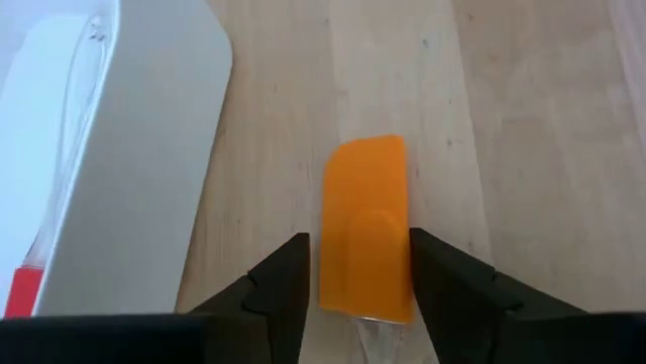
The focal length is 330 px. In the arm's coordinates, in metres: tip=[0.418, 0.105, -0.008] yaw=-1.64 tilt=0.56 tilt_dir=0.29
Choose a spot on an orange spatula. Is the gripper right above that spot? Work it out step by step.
Orange spatula: at (365, 233)
Going straight down, the gripper lands at: (355, 242)
Offset right in the picture ≈ 0.005 m
Offset up in the picture ≈ 0.002 m
Picture right, in the arm's axes = (cos(yaw), sin(yaw)) = (cos(-1.64), sin(-1.64)) = (-0.069, -0.998)
Picture up, in the arm's axes = (-sin(yaw), cos(yaw)) = (0.998, -0.069)
Move = offset right × picture right + offset up × picture up = 0.005 × (-0.069, -0.998) + 0.002 × (0.998, -0.069) = (0.002, -0.005) m
Target = tip + move = (0.418, 0.105) + (0.002, -0.005) = (0.420, 0.100) m
Distance to move = √(0.002² + (-0.005)²) = 0.005 m
Lined up (within 0.02 m)? 0.005 < 0.02, so yes
